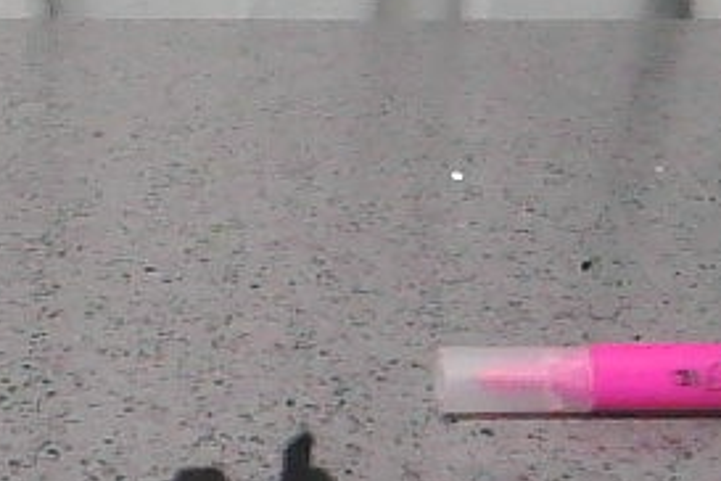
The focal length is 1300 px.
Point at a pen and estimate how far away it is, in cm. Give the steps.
Position in the image: (719, 376)
Endpoints: (719, 343), (720, 412)
Apparent span = √((720 - 719)² + (412 - 343)²) = 69 px
True span ≈ 1.6 cm
Depth = focal length · true span / apparent span = 1300 · 1.6 / 69 = 30.1 cm
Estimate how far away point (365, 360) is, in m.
0.328
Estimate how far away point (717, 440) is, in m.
0.298
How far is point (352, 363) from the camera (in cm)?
32.6
